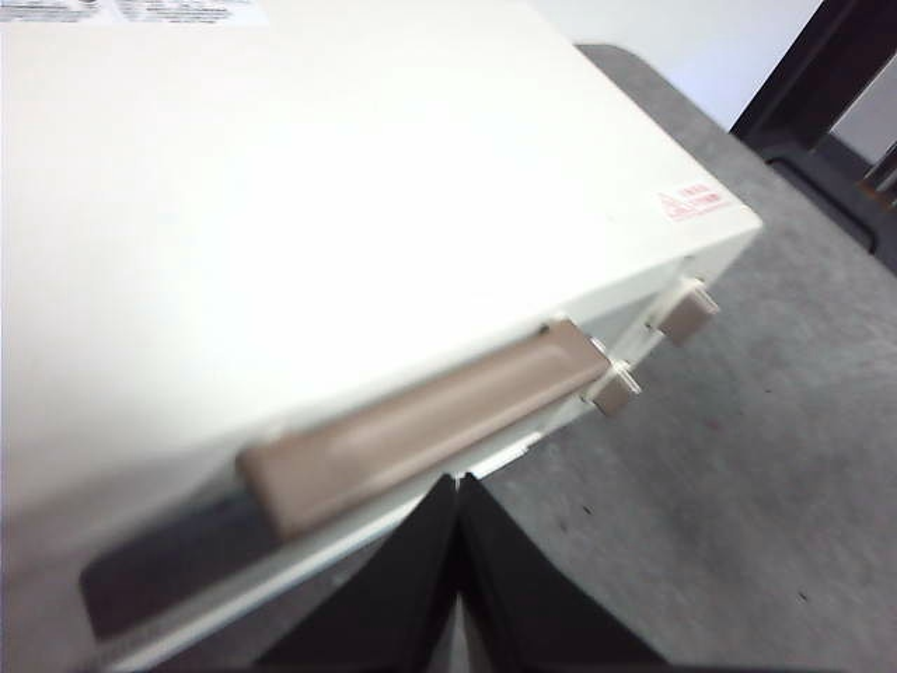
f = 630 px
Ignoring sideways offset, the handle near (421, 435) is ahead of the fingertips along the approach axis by 2.6 in.
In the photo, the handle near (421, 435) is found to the left of the gripper.
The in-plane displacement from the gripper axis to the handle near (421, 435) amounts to 0.5 in to the left and 1.0 in down.
